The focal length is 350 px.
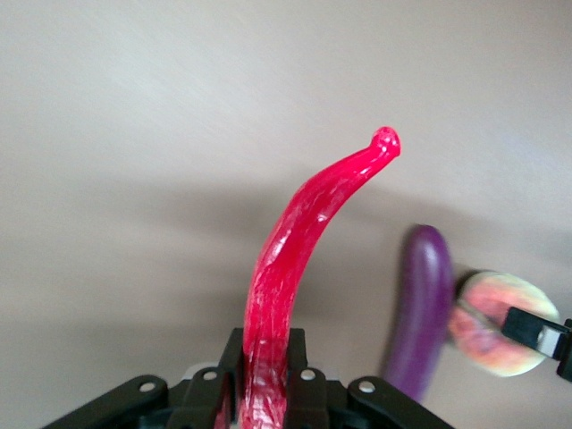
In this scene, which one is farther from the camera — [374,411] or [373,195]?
[373,195]

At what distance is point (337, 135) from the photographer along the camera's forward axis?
0.865 ft

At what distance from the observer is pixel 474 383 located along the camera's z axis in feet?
1.106

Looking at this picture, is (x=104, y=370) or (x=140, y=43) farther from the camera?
(x=104, y=370)

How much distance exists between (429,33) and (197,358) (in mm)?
313

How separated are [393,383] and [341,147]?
19.8 centimetres

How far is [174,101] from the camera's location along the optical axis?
238mm

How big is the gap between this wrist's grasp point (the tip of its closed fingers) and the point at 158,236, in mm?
134

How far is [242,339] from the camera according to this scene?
14.9 centimetres

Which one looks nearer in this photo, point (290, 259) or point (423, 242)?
point (290, 259)

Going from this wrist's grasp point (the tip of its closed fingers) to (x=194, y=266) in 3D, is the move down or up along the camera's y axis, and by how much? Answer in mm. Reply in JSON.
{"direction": "up", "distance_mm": 25}

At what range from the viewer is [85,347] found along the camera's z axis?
26.2cm

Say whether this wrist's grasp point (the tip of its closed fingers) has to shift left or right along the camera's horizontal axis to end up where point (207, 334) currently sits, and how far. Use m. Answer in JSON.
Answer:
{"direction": "left", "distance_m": 0.055}

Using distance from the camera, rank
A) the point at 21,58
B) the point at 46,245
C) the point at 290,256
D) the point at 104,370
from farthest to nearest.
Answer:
the point at 104,370, the point at 46,245, the point at 21,58, the point at 290,256

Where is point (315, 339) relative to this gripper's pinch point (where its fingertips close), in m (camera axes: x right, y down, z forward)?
(0.034, 0.041, 0.133)

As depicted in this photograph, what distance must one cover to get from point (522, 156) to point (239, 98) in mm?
244

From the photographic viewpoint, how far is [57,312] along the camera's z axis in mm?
253

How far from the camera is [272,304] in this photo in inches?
5.27

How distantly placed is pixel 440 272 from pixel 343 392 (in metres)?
0.178

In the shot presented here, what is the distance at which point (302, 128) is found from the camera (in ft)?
0.846

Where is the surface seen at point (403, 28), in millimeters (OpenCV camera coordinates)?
(86, -142, 256)

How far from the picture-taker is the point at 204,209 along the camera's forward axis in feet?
0.843

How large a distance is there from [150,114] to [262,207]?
4.01 inches

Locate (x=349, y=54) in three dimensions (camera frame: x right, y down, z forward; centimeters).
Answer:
(4.4, -12.0, 25.3)

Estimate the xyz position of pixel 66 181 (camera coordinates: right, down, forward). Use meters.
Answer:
(-0.153, -0.025, 0.236)

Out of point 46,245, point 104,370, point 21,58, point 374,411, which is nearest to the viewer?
point 374,411

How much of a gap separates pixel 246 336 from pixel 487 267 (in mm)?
263
